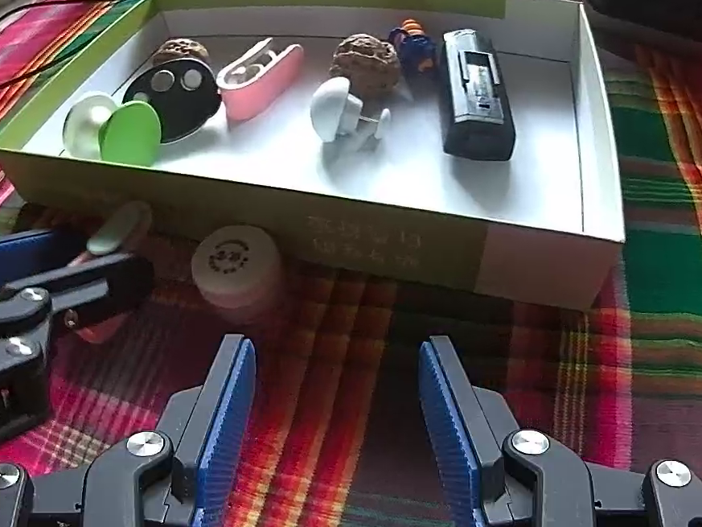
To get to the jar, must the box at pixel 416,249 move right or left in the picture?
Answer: left
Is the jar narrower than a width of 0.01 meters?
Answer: no
